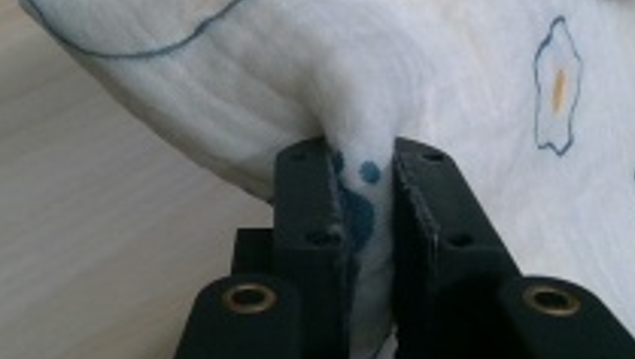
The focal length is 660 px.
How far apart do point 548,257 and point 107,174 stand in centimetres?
18.1

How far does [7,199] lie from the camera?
244mm

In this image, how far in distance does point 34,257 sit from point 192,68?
0.176 meters

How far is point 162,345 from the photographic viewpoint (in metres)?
0.241

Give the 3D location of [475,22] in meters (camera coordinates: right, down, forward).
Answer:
(0.030, -0.030, 0.123)

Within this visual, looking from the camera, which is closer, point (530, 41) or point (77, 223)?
point (530, 41)

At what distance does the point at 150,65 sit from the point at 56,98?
0.639ft

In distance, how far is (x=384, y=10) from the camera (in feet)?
0.349

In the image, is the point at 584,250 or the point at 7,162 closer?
the point at 584,250

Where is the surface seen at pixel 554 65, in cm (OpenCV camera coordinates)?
(5.0, -2.4, 13.9)

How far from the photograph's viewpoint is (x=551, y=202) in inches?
5.45

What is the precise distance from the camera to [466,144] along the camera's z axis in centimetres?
11.5

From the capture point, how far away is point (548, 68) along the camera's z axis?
0.138m

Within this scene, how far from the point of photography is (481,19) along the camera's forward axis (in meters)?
0.124

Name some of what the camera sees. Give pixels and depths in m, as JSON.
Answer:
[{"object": "fried egg", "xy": [560, 86], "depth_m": 0.141}, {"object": "cloth", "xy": [445, 16], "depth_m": 0.119}]

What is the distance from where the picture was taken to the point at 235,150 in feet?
0.325

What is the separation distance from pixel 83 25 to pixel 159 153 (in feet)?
0.594

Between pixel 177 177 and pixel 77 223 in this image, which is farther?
pixel 177 177
